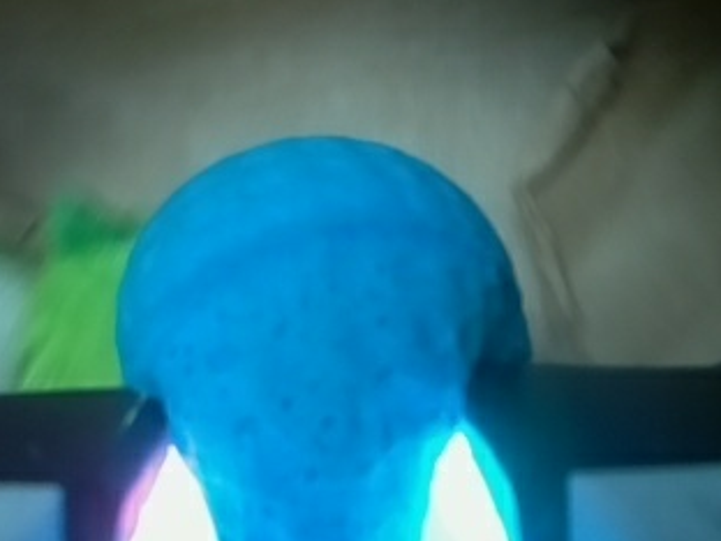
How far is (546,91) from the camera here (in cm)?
13.8

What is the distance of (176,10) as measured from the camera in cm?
13.3

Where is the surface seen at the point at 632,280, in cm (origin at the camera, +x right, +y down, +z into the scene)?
(4.7, 0.2, 13.6)

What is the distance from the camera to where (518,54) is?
138 mm

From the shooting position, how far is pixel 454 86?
0.139 m

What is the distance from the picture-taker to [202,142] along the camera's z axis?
0.141 meters

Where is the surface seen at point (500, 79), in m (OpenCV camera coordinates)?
(0.026, -0.034, 0.138)

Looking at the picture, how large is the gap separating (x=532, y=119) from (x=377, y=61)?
0.098 feet

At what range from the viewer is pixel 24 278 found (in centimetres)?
11.3

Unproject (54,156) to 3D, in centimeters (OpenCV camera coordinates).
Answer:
(-6.0, -2.2, 14.4)

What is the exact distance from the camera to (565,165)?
13.8cm

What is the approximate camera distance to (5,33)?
129mm

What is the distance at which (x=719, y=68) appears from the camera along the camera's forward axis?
13.6 cm
